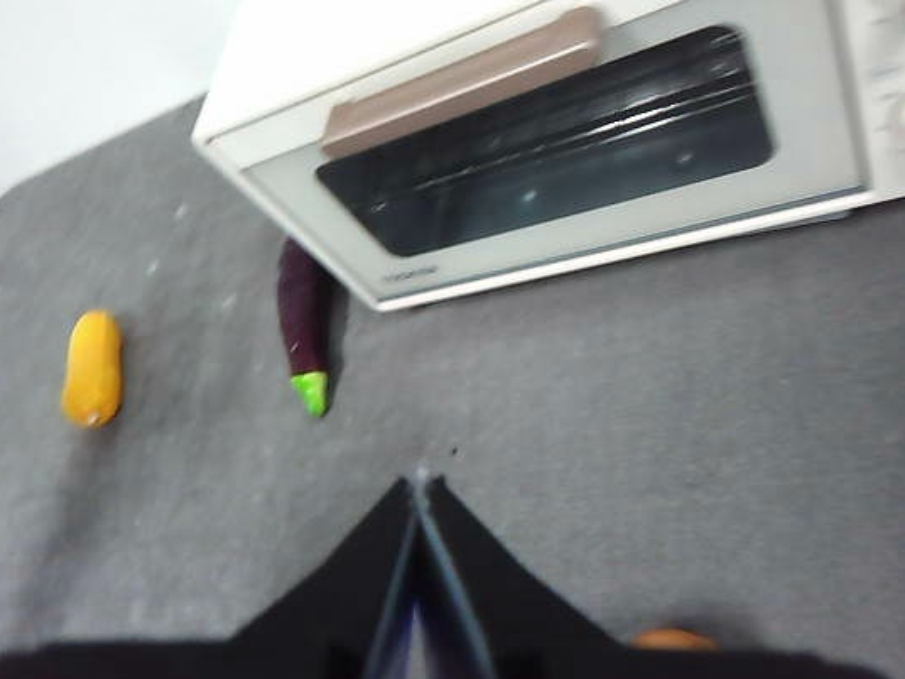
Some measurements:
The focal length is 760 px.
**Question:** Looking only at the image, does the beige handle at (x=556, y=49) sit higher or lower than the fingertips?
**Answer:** Higher.

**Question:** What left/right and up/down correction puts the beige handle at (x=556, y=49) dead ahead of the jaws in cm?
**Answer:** Right 5.1 cm, then up 7.3 cm.

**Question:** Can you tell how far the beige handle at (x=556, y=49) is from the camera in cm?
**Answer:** Around 29.5 cm.

